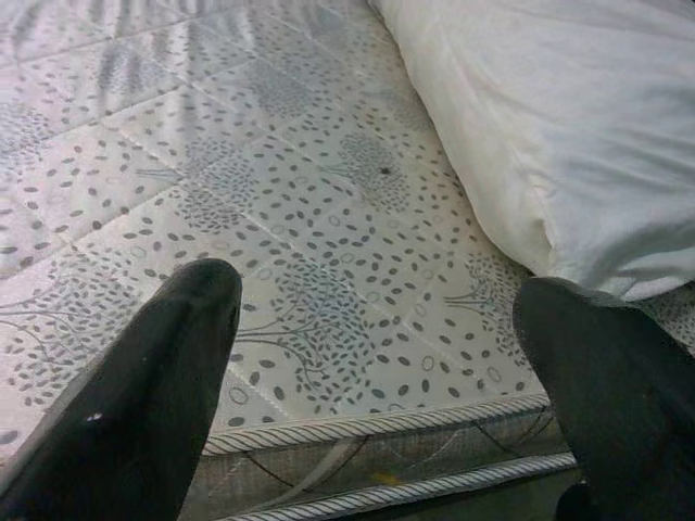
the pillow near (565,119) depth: 12.1 inches
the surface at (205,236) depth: 12.3 inches
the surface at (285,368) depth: 10.5 inches
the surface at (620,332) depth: 2.8 inches
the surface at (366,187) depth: 15.4 inches
